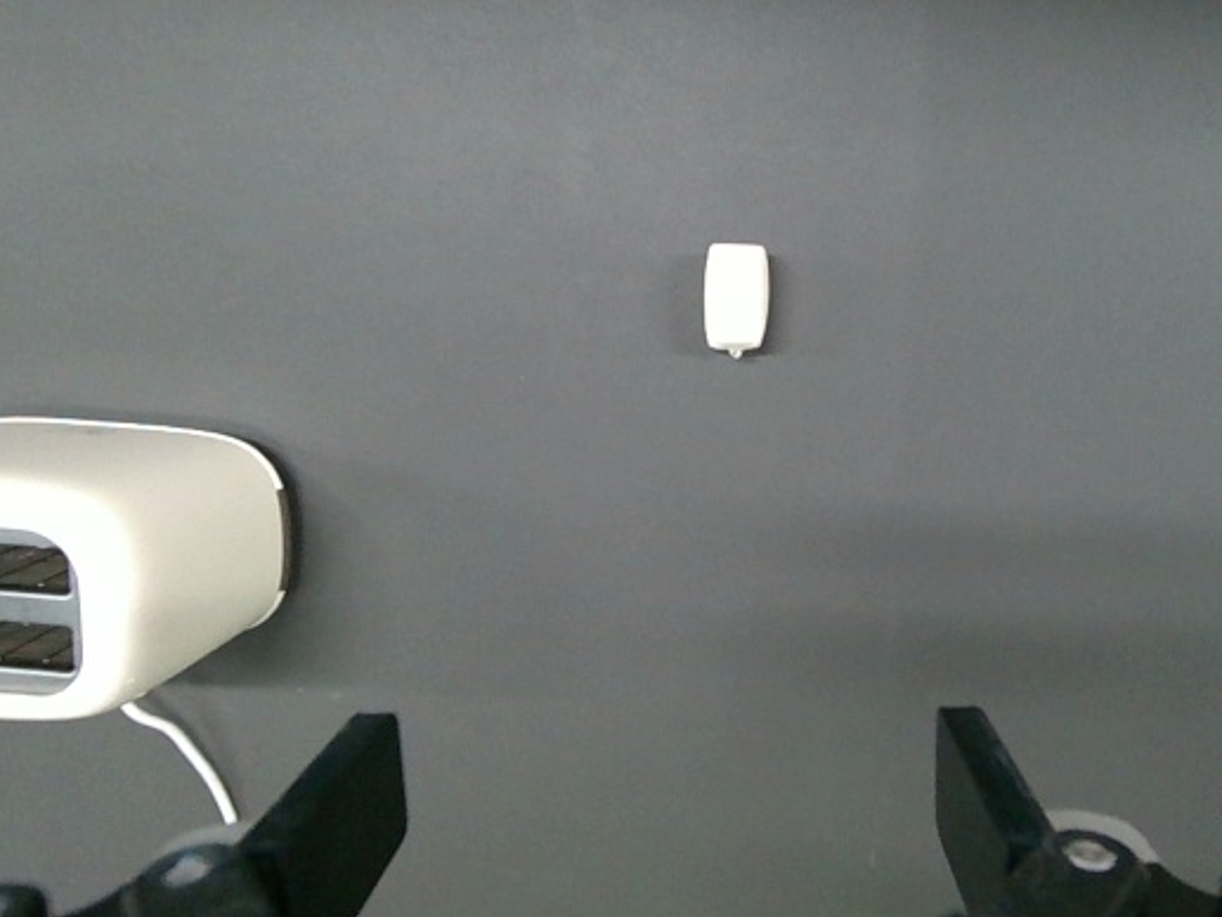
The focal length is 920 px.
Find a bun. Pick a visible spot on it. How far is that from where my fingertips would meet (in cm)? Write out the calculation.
Where the fingertips would meet: pixel (673, 770), depth ≈ 16.4 cm
Bun: pixel (738, 294), depth ≈ 54.4 cm
Ahead = object depth − fingertip depth = 54.4 − 16.4 = 38.0 cm
Right of the fingertips ≈ 1.5 cm
Down from the fingertips ≈ -13.9 cm
Distance = √(ahead² + right² + down²) = √(38.0² + 1.5² + (-13.9)²) = 40.5 cm
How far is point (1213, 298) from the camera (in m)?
0.565
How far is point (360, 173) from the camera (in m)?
0.578
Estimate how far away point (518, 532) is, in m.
0.609
